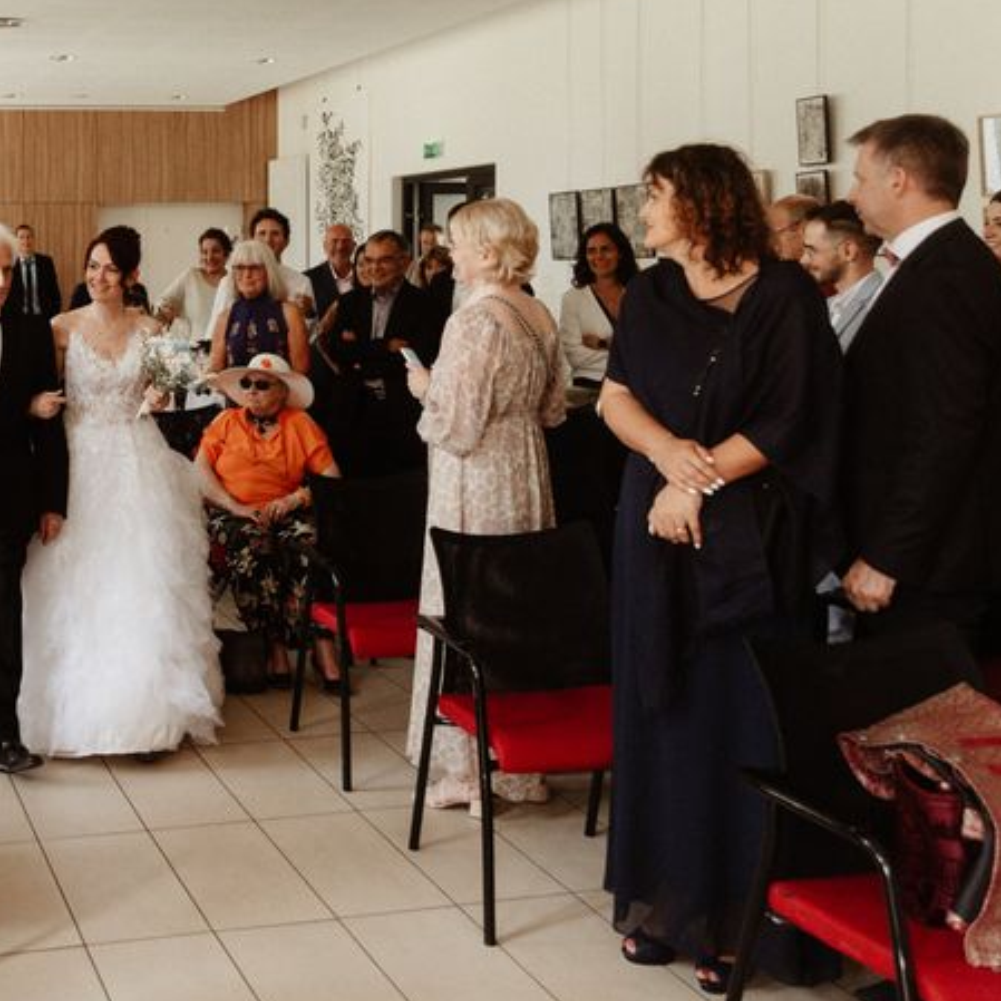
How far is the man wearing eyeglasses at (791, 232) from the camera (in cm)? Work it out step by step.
Endpoints: (803, 194), (780, 258)
Real size: about 26.1 cm
Size in the image = sqrt((803 - 780)^2 + (258 - 194)^2) = 68 px
Focal length: about 1670 px
Distance = focal length * real size / size in the image = 1670 * 26.1 / 68 = 641.0 cm
